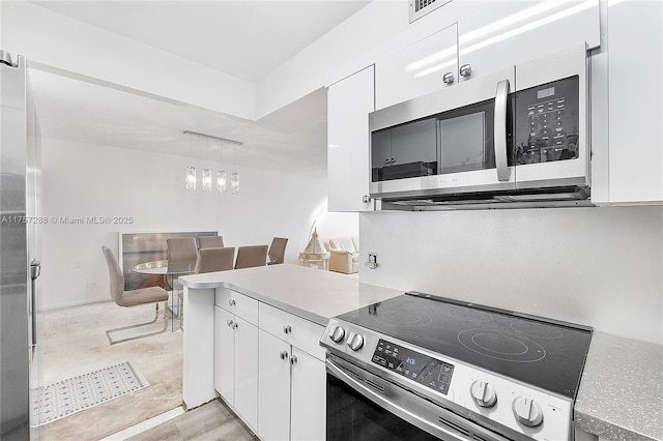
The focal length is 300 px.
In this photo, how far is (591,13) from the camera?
36.6 inches

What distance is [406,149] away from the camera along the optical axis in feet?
4.43

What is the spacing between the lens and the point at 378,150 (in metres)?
1.47

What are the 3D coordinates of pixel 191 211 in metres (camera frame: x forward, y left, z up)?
(5.76, 2.65, 0.17)

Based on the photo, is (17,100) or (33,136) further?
(33,136)

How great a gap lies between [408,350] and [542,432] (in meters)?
0.37

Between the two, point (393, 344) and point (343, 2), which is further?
point (343, 2)

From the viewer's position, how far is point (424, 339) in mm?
1045

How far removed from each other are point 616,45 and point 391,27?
43.3 inches

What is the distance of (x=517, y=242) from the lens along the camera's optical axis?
137 cm

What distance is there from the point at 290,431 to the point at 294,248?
6208mm

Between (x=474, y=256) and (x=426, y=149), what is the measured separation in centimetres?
60

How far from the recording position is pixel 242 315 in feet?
6.17

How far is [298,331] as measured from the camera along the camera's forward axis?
1.46 m

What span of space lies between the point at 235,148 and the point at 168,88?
281 centimetres

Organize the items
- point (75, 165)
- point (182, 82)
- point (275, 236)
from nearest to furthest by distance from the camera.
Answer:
point (182, 82) < point (75, 165) < point (275, 236)

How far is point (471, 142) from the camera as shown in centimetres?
114

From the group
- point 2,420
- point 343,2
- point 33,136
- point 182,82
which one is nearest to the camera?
point 2,420

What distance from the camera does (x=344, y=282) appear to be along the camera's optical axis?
204cm

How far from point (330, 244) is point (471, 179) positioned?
6.96 m

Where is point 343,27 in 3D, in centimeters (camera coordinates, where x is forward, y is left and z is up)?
(195, -8, 124)

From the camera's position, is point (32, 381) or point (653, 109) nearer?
point (653, 109)

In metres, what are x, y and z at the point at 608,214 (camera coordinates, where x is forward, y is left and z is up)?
(1.15, -1.04, 0.02)
